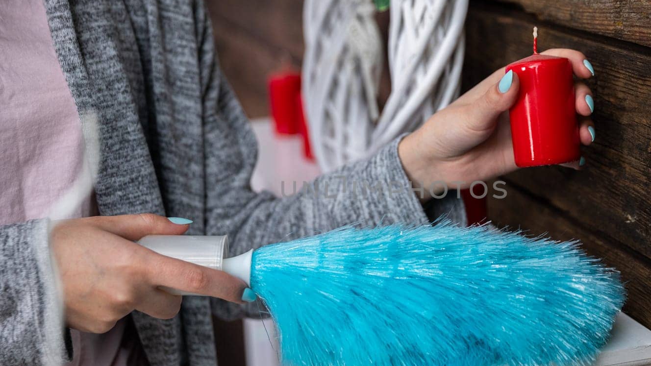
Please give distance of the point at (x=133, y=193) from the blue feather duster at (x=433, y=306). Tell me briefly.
~13.5 inches
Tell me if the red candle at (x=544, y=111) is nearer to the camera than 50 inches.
yes
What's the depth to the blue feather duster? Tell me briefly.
33.7 inches.
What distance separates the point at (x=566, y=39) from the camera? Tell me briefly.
Somewhere near 39.9 inches.
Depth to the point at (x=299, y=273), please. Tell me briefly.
Roughly 34.5 inches.
